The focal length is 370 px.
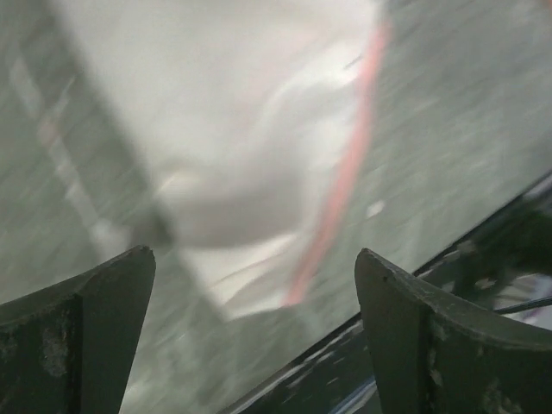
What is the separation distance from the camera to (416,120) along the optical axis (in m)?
0.28

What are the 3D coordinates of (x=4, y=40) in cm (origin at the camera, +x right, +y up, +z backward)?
(-10.3, 6.3, -13.8)

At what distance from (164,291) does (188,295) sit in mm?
14

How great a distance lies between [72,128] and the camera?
0.16 m

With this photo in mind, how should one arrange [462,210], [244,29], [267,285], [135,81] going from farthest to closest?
[462,210], [267,285], [244,29], [135,81]

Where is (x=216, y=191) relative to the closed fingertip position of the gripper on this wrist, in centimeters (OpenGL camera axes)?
(-2.3, 2.6, -4.9)

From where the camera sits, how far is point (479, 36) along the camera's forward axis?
0.979 ft

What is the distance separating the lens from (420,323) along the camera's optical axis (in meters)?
0.09

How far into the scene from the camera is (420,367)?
3.36 inches

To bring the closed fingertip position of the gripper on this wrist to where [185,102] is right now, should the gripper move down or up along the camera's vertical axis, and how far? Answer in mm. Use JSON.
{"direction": "up", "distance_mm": 69}

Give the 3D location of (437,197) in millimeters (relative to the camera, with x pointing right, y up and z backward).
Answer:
(133, 8, -309)

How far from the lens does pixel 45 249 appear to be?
0.16 m

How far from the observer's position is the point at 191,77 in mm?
179

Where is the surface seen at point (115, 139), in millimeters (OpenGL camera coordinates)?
(-73, 31, -166)

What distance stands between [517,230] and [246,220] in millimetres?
310

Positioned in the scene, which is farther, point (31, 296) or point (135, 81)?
point (135, 81)

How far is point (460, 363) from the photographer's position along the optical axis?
0.07 metres

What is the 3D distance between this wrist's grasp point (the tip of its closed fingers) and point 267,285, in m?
0.09

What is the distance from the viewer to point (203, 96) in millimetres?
184

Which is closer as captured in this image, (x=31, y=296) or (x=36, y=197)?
(x=31, y=296)

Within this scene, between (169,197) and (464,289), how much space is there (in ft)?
0.98

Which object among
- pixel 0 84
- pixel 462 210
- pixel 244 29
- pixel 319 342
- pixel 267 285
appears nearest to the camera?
pixel 0 84

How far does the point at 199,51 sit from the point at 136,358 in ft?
0.52

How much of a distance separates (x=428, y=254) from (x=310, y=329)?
0.13 metres

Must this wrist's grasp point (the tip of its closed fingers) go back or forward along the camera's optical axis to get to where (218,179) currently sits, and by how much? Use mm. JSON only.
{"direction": "forward", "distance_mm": 48}

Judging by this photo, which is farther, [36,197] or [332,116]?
[332,116]

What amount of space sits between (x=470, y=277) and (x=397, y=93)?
200 millimetres
